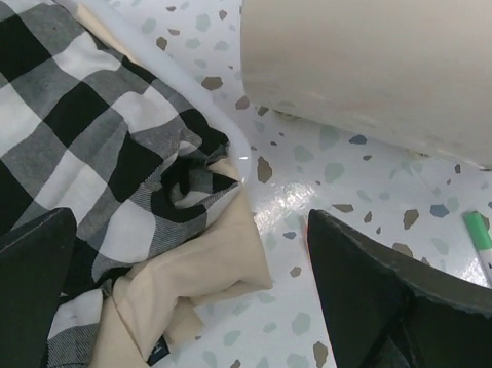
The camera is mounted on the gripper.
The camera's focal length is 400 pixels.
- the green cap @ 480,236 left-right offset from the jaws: 9.2 in to the right
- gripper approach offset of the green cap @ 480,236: 3.4 in
